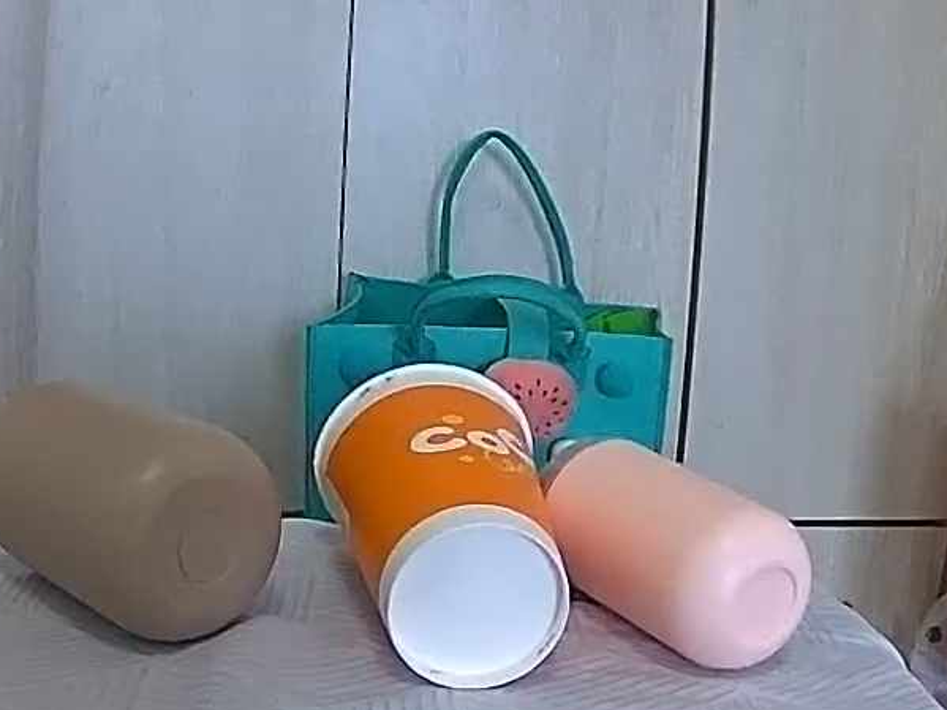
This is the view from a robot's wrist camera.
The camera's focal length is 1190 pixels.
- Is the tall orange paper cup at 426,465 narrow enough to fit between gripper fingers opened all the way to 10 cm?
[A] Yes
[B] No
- A
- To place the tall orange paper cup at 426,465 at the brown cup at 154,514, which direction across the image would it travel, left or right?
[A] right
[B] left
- B
